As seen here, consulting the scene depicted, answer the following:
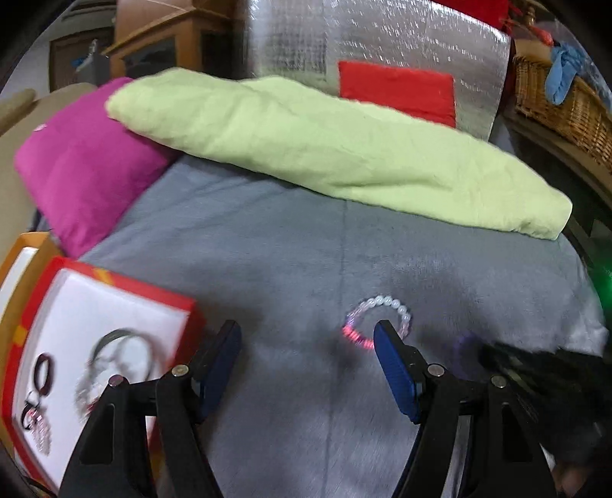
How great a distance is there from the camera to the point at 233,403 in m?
0.13

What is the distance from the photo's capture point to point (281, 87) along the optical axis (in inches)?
16.50

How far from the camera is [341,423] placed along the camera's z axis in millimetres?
128

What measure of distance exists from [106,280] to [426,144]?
429 millimetres

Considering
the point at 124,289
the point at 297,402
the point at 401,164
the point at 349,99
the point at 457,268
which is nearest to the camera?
the point at 297,402

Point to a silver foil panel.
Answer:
(383, 46)

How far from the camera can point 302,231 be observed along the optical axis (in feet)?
0.83

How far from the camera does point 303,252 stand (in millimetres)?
232

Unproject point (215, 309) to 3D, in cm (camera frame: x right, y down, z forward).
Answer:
(-7.5, 3.9, 18.4)

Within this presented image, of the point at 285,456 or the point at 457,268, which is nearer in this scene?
the point at 285,456

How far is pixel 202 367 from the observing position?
75mm

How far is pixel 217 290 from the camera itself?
19.6 centimetres

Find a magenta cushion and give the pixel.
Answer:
[84,169]

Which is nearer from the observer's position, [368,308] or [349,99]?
[368,308]

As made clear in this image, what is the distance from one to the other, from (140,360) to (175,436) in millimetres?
137

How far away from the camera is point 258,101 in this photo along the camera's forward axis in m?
0.25

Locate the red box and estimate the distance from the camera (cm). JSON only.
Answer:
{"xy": [126, 285], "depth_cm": 16.1}

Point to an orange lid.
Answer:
(27, 249)

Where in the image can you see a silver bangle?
[115,337]

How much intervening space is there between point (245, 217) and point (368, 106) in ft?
1.49

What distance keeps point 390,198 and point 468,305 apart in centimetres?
17.0

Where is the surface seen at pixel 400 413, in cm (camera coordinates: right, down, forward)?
(6.6, 10.5, 13.0)

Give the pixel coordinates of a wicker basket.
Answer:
(554, 104)
